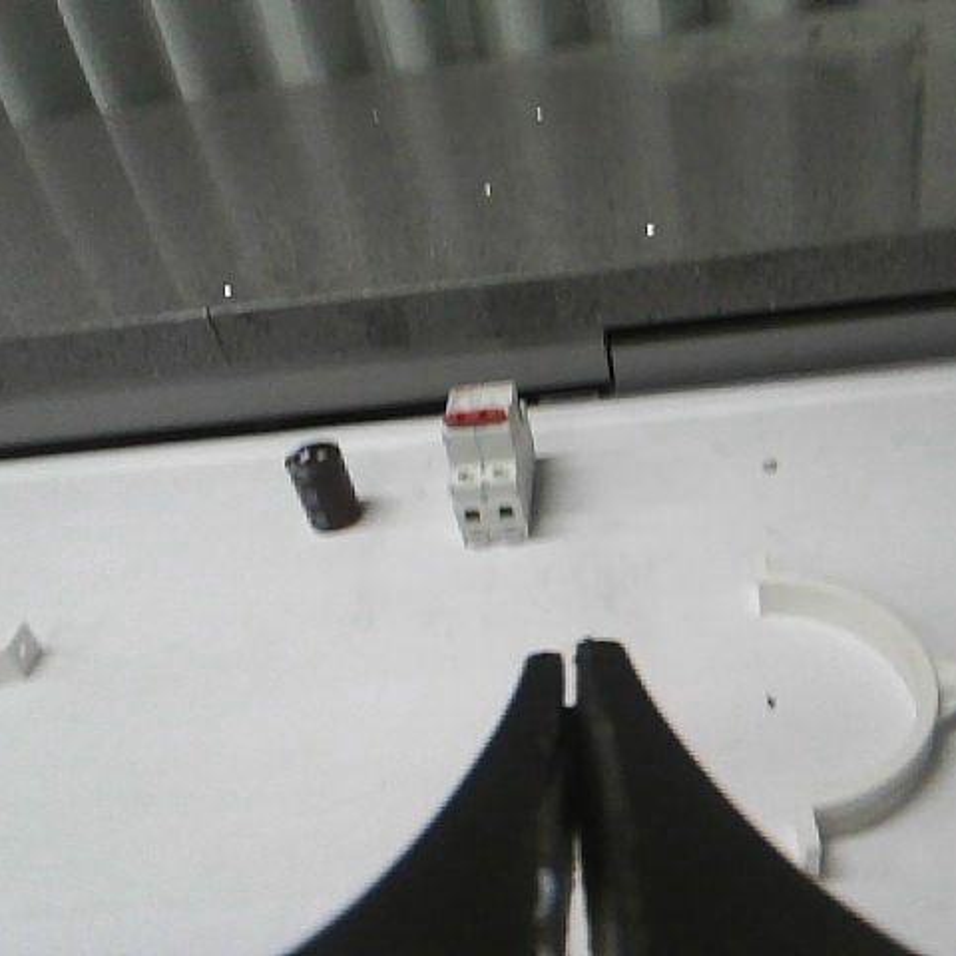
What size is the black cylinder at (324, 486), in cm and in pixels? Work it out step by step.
Real size ~ 4.9 cm
Edges: (306, 444), (342, 526)
Apparent size = sqrt((342 - 306)**2 + (526 - 444)**2) = 90 px
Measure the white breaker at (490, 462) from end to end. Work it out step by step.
Real size ~ 8.3 cm
Edges: (481, 383), (499, 541)
Apparent size = sqrt((499 - 481)**2 + (541 - 383)**2) = 159 px
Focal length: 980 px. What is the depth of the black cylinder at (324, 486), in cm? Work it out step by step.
Depth = focal length * real size / apparent size = 980 * 4.9 / 90 = 53.4 cm
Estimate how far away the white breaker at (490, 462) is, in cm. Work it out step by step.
Depth = focal length * real size / apparent size = 980 * 8.3 / 159 = 51.2 cm
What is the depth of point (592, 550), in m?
0.50
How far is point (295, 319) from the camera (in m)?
0.57
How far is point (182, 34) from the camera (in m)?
1.03
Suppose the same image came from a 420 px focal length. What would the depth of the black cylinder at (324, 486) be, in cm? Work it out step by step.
Depth = focal length * real size / apparent size = 420 * 4.9 / 90 = 22.9 cm
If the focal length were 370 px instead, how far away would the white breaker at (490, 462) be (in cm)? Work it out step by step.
Depth = focal length * real size / apparent size = 370 * 8.3 / 159 = 19.3 cm
